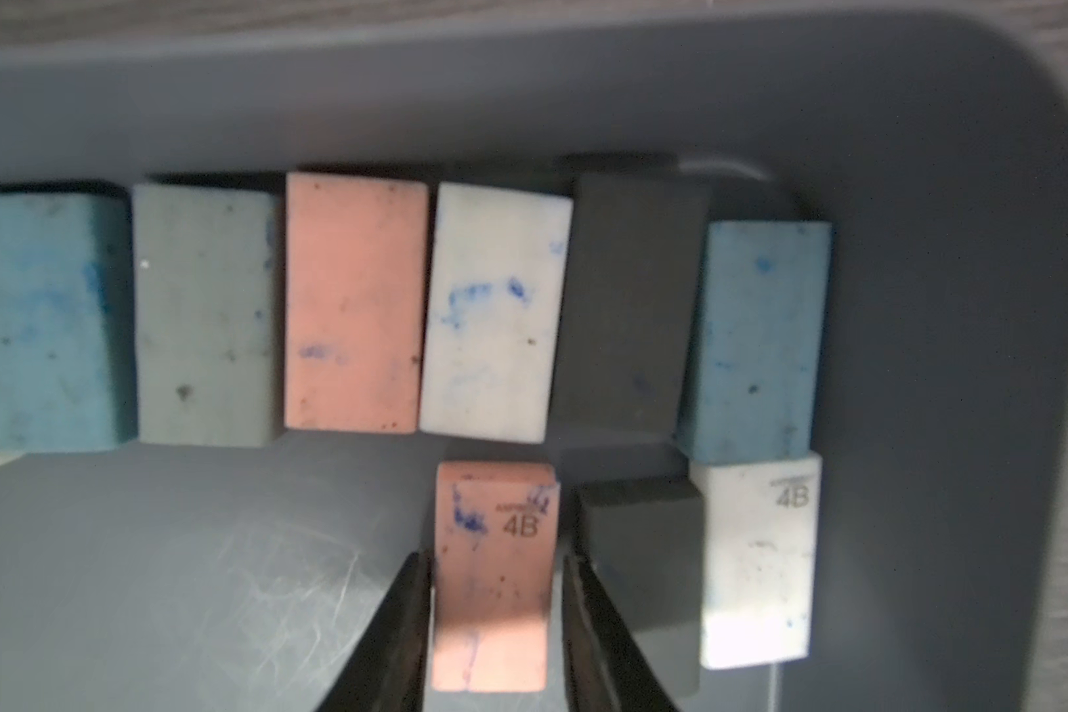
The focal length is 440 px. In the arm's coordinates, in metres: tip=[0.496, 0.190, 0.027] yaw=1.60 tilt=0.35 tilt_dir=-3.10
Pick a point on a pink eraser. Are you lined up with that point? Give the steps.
Pink eraser: at (491, 599)
Going straight down, the gripper lands at: (510, 572)
Gap right in the picture ≈ -0.003 m
Gap up in the picture ≈ 0.003 m
Picture right, in the arm's axes = (cos(yaw), sin(yaw)) = (cos(1.60), sin(1.60)) = (-0.029, 1.000)
Picture up, in the arm's axes = (-sin(yaw), cos(yaw)) = (-1.000, -0.029)
Move = gap right × picture right + gap up × picture up = -0.003 × (-0.029, 1.000) + 0.003 × (-1.000, -0.029) = (-0.003, -0.003) m
Goal = tip + move = (0.496, 0.190) + (-0.003, -0.003) = (0.493, 0.187) m
Distance to move = √((-0.003)² + (-0.003)²) = 0.004 m
Lined up (within 0.02 m)? 0.004 < 0.02, so yes
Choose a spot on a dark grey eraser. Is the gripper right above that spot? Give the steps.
Dark grey eraser: at (641, 539)
Going straight down, the gripper lands at: (510, 572)
Gap right in the picture ≈ 0.026 m
Gap up in the picture ≈ 0.011 m
Picture right, in the arm's axes = (cos(yaw), sin(yaw)) = (cos(1.60), sin(1.60)) = (-0.029, 1.000)
Picture up, in the arm's axes = (-sin(yaw), cos(yaw)) = (-1.000, -0.029)
Move = gap right × picture right + gap up × picture up = 0.026 × (-0.029, 1.000) + 0.011 × (-1.000, -0.029) = (-0.012, 0.026) m
Goal = tip + move = (0.496, 0.190) + (-0.012, 0.026) = (0.484, 0.216) m
Distance to move = √((-0.012)² + 0.026²) = 0.029 m
Lined up (within 0.02 m)? 0.029 ≥ 0.02, so no
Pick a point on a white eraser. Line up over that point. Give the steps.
White eraser: at (757, 559)
Going straight down, the gripper lands at: (510, 572)
Gap right in the picture ≈ 0.052 m
Gap up in the picture ≈ 0.005 m
Picture right, in the arm's axes = (cos(yaw), sin(yaw)) = (cos(1.60), sin(1.60)) = (-0.029, 1.000)
Picture up, in the arm's axes = (-sin(yaw), cos(yaw)) = (-1.000, -0.029)
Move = gap right × picture right + gap up × picture up = 0.052 × (-0.029, 1.000) + 0.005 × (-1.000, -0.029) = (-0.007, 0.052) m
Goal = tip + move = (0.496, 0.190) + (-0.007, 0.052) = (0.489, 0.242) m
Distance to move = √((-0.007)² + 0.052²) = 0.052 m
Already lined up (within 0.02 m)? 0.052 ≥ 0.02, so no
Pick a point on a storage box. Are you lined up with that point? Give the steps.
Storage box: at (134, 573)
Going straight down, the gripper lands at: (510, 572)
Gap right in the picture ≈ -0.082 m
Gap up in the picture ≈ -0.002 m
Picture right, in the arm's axes = (cos(yaw), sin(yaw)) = (cos(1.60), sin(1.60)) = (-0.029, 1.000)
Picture up, in the arm's axes = (-sin(yaw), cos(yaw)) = (-1.000, -0.029)
Move = gap right × picture right + gap up × picture up = -0.082 × (-0.029, 1.000) + (-0.002) × (-1.000, -0.029) = (0.004, -0.082) m
Goal = tip + move = (0.496, 0.190) + (0.004, -0.082) = (0.500, 0.108) m
Distance to move = √(0.004² + (-0.082)²) = 0.082 m
Lined up (within 0.02 m)? 0.082 ≥ 0.02, so no
